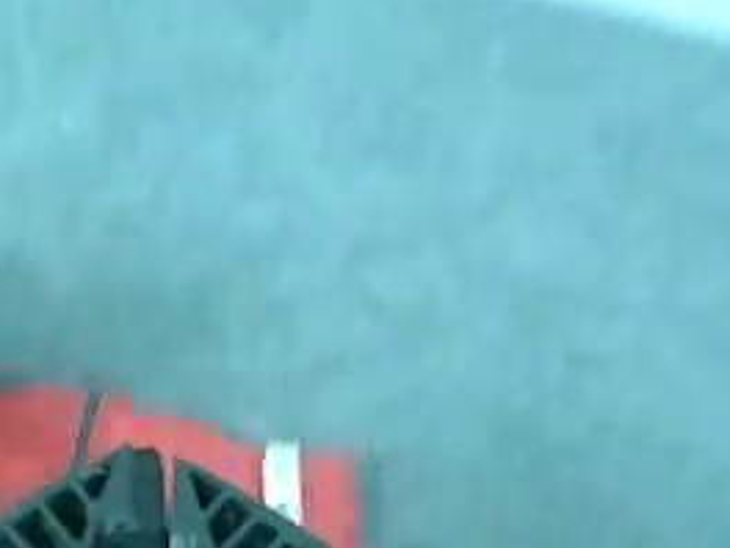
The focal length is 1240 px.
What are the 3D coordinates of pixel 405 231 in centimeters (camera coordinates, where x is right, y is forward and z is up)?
(1.5, 47.7, 1.6)

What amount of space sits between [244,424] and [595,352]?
0.14 meters

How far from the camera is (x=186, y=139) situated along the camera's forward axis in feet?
1.54

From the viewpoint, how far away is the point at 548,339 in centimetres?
47.2

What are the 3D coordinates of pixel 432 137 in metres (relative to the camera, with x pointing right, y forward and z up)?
(0.027, 0.503, 0.055)

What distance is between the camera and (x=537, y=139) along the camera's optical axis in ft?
1.70

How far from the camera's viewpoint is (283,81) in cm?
49.6

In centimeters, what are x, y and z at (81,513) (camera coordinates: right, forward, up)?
(-2.8, 12.2, -2.4)

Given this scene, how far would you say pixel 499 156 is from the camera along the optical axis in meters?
0.51

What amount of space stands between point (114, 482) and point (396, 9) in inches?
16.85

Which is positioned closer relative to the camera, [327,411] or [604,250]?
[327,411]

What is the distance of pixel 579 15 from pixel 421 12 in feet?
0.24

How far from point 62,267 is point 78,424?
60 millimetres

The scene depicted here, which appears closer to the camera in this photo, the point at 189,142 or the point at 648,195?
the point at 189,142

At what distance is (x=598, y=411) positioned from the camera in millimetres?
463

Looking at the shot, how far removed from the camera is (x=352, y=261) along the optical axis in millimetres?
463

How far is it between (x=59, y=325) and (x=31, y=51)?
117 mm

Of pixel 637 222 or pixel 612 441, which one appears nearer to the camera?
pixel 612 441

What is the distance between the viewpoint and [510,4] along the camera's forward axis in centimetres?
55.1

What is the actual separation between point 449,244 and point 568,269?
48mm

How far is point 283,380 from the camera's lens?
0.43 m
